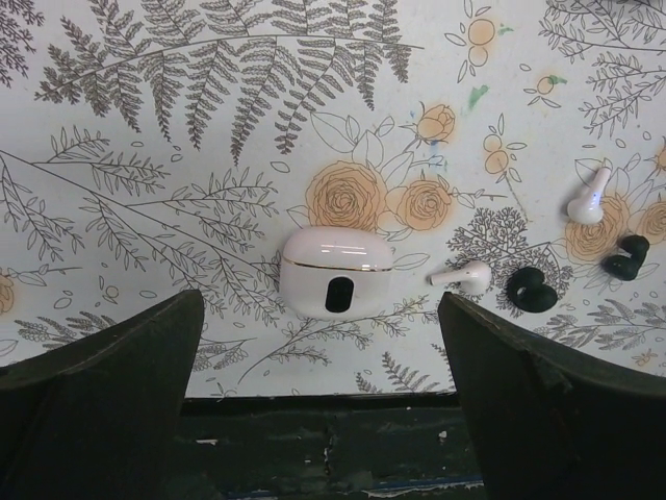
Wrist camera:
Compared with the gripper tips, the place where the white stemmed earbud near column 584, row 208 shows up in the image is higher.
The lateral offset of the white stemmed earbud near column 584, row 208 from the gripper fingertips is 13.7 cm to the right.
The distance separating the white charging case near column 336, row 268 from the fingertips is 3.9 cm.
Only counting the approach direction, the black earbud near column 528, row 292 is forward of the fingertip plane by 4.9 cm.
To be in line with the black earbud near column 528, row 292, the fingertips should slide 11.6 cm to the right.
